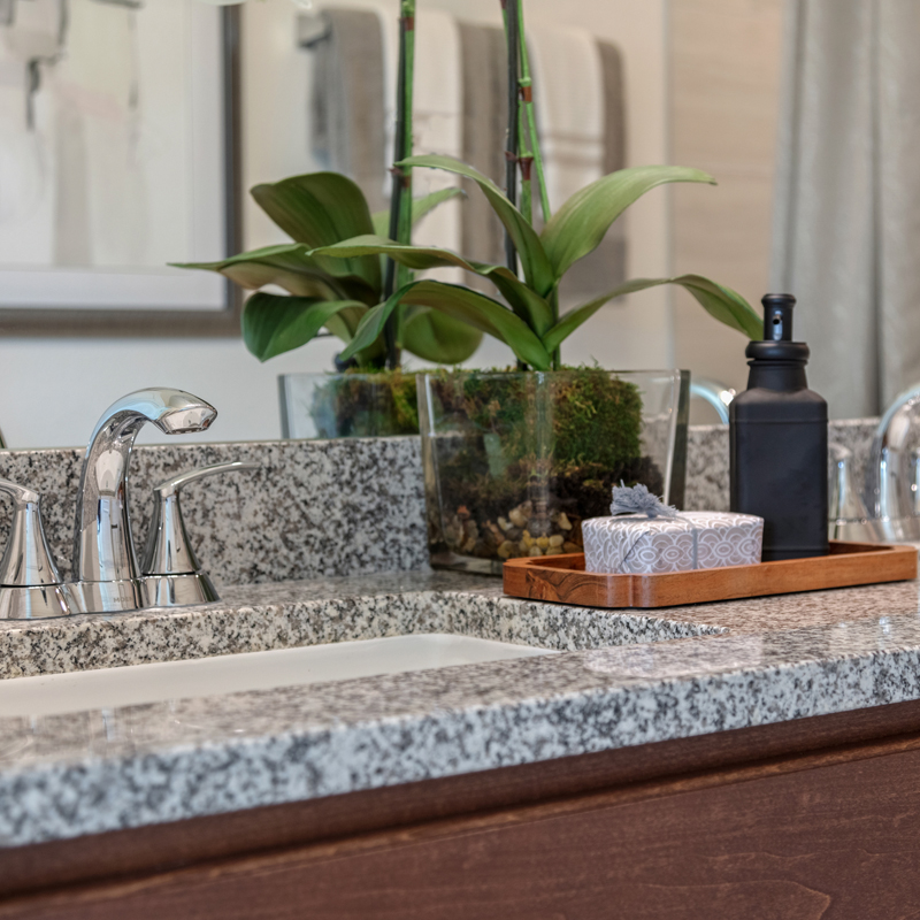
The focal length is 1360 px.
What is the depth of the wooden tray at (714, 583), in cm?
96.3
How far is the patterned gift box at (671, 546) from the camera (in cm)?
94.3
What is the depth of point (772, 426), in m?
1.035
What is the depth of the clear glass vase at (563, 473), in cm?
104.5
